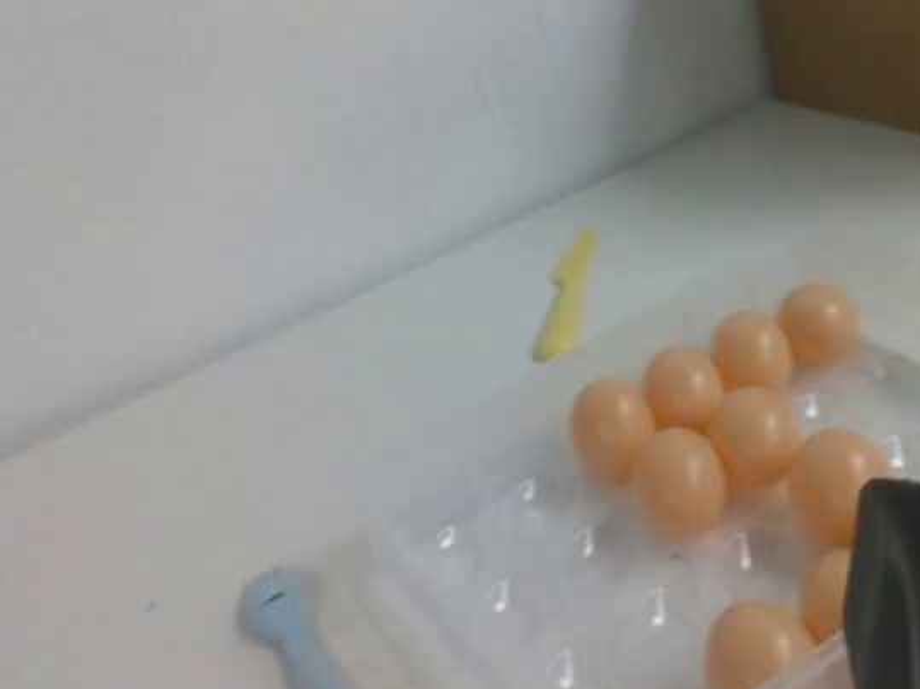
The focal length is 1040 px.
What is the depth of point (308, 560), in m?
0.567
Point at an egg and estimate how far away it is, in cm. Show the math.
Location: (680, 488)
Opposite edges: (654, 436), (702, 532)
Span in the image = sqrt((702 - 654)**2 + (532 - 436)**2) = 107 px
Physical span ~ 4.9 cm
Depth = focal length * physical span / span in the image = 1040 * 4.9 / 107 = 47.6 cm
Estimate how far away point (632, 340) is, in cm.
60.1
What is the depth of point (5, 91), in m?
0.653
